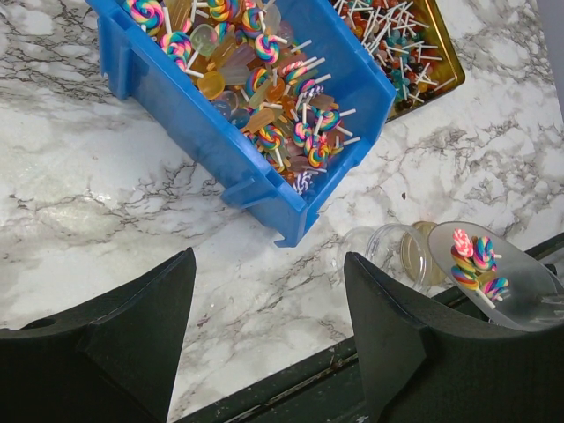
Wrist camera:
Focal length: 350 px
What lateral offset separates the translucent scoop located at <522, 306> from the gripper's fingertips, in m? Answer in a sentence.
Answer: The arm's lateral step to align the jaws with the translucent scoop located at <522, 306> is 0.193 m to the right.
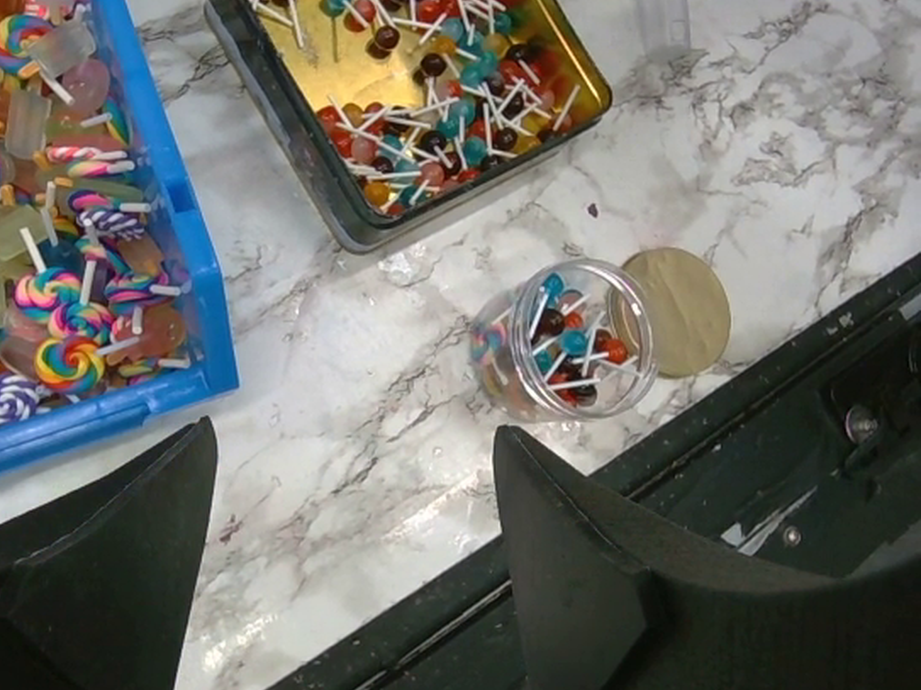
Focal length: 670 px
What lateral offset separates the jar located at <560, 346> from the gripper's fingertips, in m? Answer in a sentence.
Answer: The arm's lateral step to align the jaws with the jar located at <560, 346> is 0.100 m to the right.
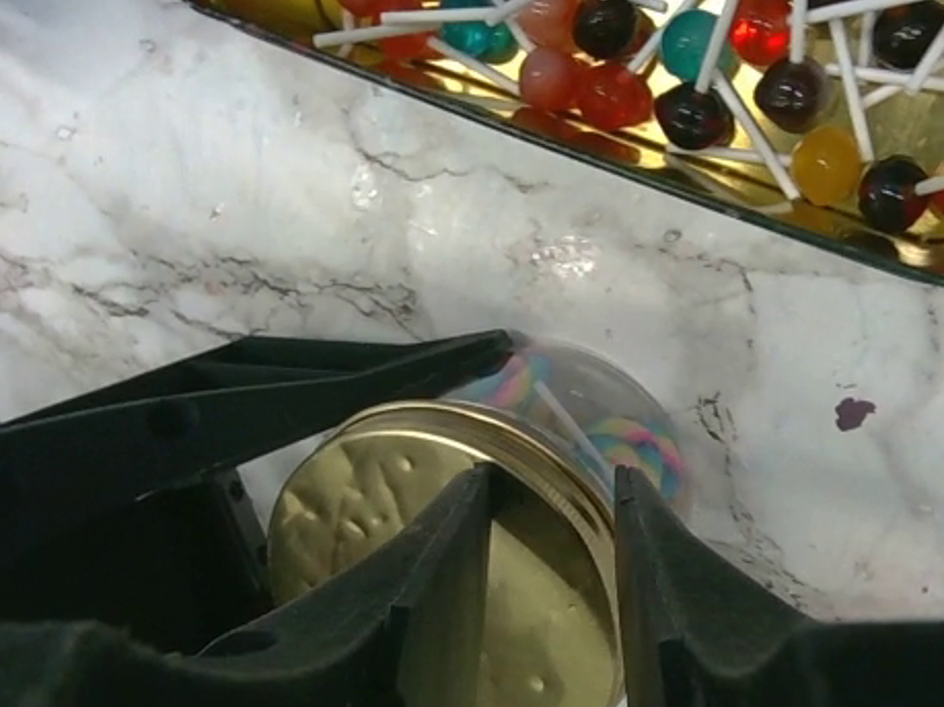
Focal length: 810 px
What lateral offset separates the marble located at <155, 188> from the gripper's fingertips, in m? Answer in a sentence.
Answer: The arm's lateral step to align the jaws with the marble located at <155, 188> is 0.121 m to the left.
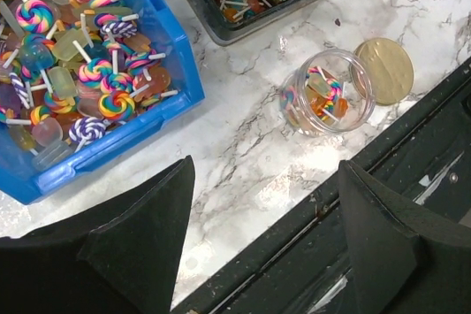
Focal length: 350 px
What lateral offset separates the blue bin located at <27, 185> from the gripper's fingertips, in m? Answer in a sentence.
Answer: The arm's lateral step to align the jaws with the blue bin located at <27, 185> is 0.166 m to the left.
